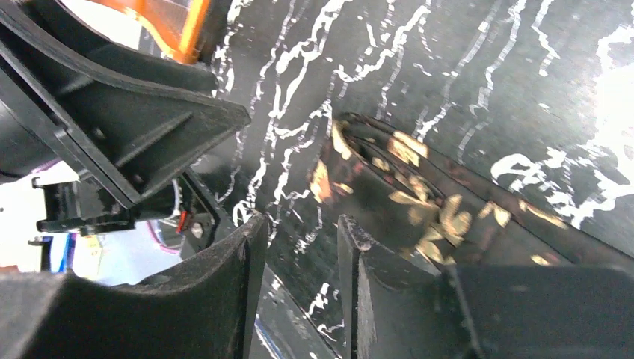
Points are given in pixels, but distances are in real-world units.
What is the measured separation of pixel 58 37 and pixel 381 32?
0.718 ft

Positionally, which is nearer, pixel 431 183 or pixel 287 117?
pixel 431 183

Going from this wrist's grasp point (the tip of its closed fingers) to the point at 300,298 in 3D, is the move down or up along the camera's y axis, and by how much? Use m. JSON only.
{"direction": "down", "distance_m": 0.093}

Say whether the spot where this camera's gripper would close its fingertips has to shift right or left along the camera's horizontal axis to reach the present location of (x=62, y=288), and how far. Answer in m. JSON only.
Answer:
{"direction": "left", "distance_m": 0.018}

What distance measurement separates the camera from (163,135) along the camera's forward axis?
0.572ft

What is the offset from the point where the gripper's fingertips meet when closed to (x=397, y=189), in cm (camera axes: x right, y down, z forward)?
(5.1, -1.4, 2.7)

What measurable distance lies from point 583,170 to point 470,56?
8.9 cm

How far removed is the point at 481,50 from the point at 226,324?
20.2 centimetres

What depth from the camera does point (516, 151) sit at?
0.184 m

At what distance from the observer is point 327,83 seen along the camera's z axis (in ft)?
0.896

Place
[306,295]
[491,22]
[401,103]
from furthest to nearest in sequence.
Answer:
[306,295]
[401,103]
[491,22]

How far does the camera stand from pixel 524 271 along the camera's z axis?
3.4cm

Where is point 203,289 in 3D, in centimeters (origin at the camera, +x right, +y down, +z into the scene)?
(-2.3, 2.2, 6.6)

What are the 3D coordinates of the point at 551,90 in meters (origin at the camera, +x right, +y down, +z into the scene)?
(0.125, -0.050, 0.172)

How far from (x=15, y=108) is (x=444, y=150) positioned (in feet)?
0.766

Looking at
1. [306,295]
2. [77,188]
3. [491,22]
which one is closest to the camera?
[491,22]

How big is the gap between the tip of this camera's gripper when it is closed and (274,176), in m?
0.179

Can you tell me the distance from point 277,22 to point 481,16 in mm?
189

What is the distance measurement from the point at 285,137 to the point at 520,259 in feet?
0.698

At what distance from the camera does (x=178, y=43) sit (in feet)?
1.308

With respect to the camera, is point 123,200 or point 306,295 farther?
point 306,295

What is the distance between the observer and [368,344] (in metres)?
0.067

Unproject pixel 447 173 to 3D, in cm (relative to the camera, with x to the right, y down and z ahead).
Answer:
(8.4, -0.6, 21.0)

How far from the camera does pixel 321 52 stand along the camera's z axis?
27.6 cm

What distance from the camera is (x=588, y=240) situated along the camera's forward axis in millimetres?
165

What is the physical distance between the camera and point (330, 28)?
26.8 cm

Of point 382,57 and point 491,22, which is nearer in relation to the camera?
point 491,22
